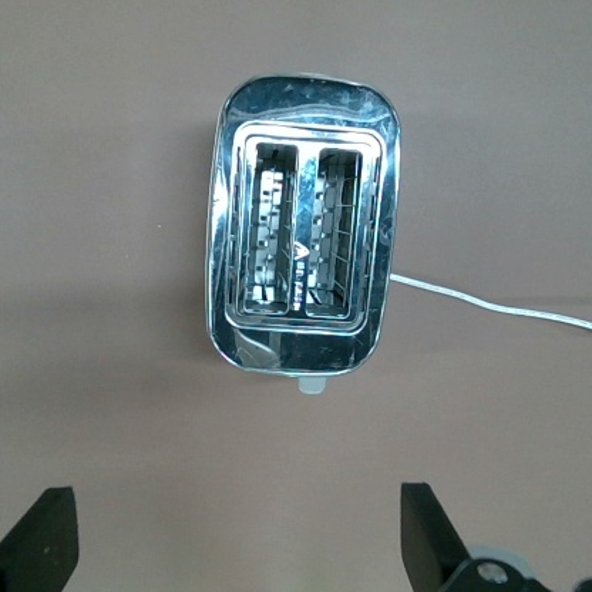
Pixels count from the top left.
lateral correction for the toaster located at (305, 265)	right
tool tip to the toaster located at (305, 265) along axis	305 mm
